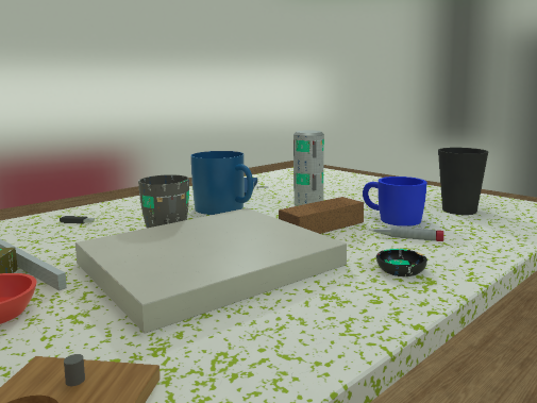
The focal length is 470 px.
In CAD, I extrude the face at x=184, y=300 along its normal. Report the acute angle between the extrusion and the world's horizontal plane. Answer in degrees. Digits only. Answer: 0
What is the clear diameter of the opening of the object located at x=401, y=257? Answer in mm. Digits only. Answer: 51
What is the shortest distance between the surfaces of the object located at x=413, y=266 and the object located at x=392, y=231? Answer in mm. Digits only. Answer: 83
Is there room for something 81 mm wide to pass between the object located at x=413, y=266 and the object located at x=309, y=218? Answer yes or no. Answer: Yes.
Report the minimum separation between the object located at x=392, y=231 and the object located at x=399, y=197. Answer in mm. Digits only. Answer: 47
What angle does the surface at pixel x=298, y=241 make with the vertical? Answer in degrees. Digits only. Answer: 90
